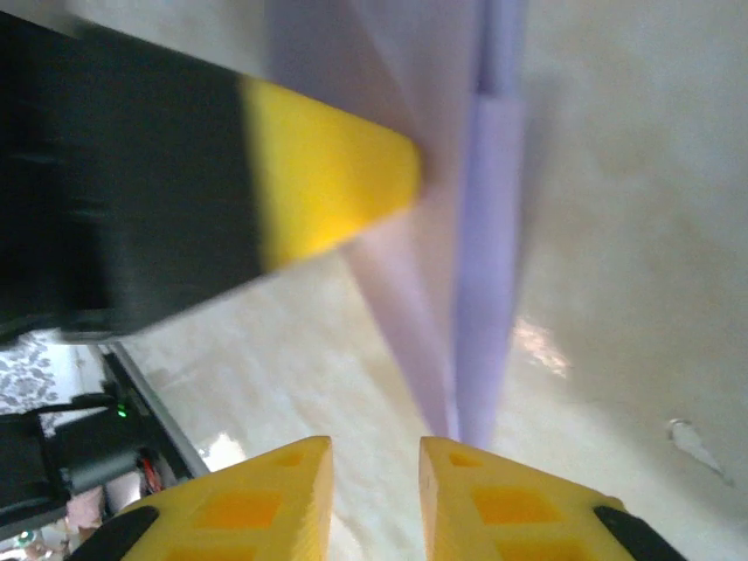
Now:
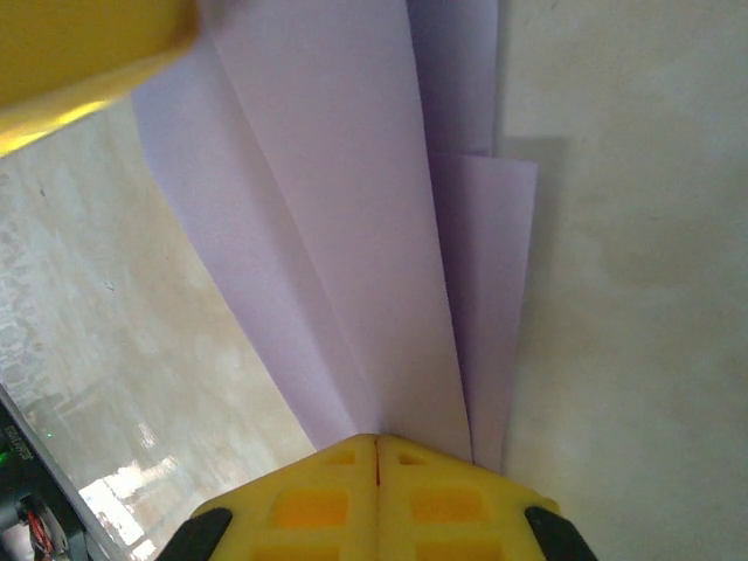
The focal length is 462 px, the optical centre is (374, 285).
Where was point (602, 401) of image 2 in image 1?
[601, 263]
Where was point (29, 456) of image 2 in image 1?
[147, 413]
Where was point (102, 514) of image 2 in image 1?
[206, 456]
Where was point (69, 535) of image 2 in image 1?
[177, 479]
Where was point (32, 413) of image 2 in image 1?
[151, 373]
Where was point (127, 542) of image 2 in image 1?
hidden
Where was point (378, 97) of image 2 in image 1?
[447, 68]
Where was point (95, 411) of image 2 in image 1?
[209, 359]
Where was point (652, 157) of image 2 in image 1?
[624, 86]
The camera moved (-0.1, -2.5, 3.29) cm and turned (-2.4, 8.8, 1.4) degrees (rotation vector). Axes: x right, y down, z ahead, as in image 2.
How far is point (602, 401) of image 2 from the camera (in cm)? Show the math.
In image 1: (601, 263)
Lens distortion: small
Without the rotation = (601, 263) rotated by (2.4, -8.8, -1.4) degrees = (518, 241)
Disparity in y = 241 − 401 = -160 px
Pixels from centre = 241 − 285 = -44 px
Depth = (focal length × move down − pixels from centre × move ahead) / disparity = (462 × (-2.5) − (-44) × 3.29) / (-160) = (-1155 − (-144.76)) / (-160) = -1010.24 / (-160) = 6.3 cm
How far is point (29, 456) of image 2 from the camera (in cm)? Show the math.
In image 1: (147, 413)
Lens distortion: small
Without the rotation = (147, 413) rotated by (2.4, -8.8, -1.4) degrees = (58, 410)
Disparity in y = 410 − 456 = -46 px
Pixels from centre = 410 − 285 = 125 px
Depth = (focal length × move down − pixels from centre × move ahead) / disparity = (462 × (-2.5) − 125 × 3.29) / (-46) = (-1155 − 411.25) / (-46) = -1566.25 / (-46) = 34.0 cm
